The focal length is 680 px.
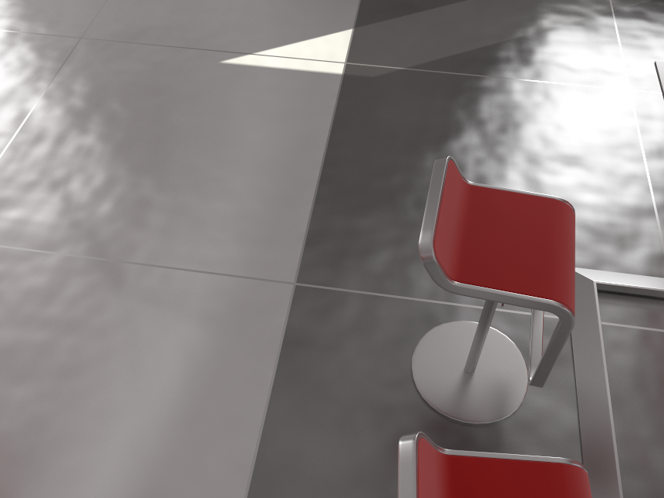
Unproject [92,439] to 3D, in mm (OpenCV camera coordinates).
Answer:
(-806, 643, 2312)

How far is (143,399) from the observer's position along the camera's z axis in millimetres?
2407

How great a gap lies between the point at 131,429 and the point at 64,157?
4.80 ft

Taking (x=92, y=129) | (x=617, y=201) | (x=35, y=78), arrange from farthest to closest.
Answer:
(x=35, y=78)
(x=92, y=129)
(x=617, y=201)

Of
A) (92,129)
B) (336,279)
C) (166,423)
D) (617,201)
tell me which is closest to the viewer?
(166,423)

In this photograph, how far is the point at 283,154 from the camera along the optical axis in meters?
3.21

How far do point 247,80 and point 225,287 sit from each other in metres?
1.35

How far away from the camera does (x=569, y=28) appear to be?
12.8ft

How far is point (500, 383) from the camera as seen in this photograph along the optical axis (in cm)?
245

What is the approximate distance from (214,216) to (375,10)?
1820 millimetres

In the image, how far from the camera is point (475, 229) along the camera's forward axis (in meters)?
1.94

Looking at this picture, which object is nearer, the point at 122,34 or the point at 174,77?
the point at 174,77

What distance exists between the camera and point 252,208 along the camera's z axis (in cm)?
299

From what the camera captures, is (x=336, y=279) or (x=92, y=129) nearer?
(x=336, y=279)

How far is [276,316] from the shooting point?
2635 mm

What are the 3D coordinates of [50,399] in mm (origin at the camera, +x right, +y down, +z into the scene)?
(-987, 528, 2402)

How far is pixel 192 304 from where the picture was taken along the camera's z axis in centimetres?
267

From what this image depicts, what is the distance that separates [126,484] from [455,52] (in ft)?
9.02

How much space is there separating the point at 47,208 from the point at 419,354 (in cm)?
173

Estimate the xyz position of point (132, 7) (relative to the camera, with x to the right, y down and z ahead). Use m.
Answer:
(-1.18, -1.43, 4.01)

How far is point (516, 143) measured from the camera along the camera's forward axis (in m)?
3.28

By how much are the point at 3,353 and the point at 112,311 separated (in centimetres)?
41

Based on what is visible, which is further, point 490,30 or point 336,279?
point 490,30
